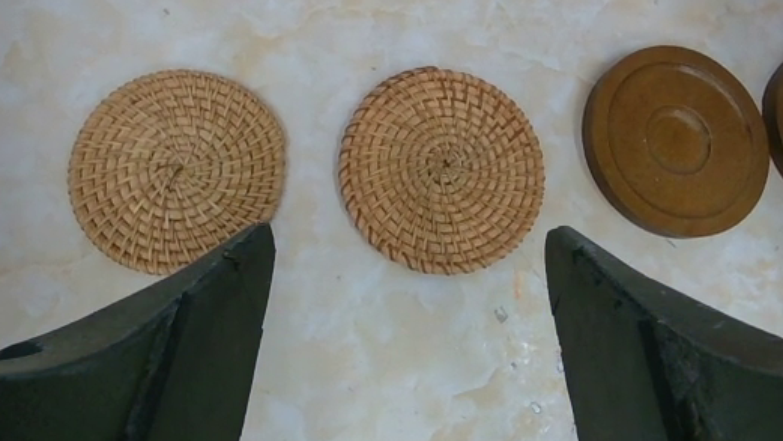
> The bare wooden coaster @ <675, 139> is how far from the camera? Give it in cm.
32.7 cm
> How far left or right should I steer the arm to line up with the bare wooden coaster @ <675, 139>? Give it in cm.
14.8 cm right
